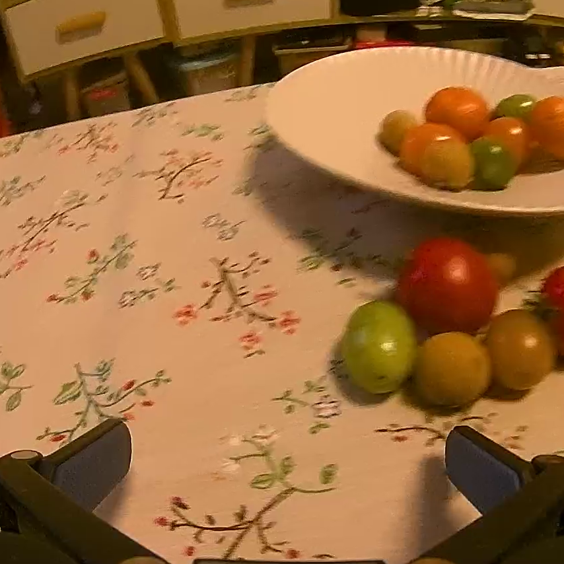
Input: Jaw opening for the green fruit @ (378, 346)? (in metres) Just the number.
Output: 0.028
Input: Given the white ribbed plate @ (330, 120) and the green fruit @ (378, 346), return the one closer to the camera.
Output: green fruit
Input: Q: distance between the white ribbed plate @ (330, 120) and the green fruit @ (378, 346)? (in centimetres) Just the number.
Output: 16.2
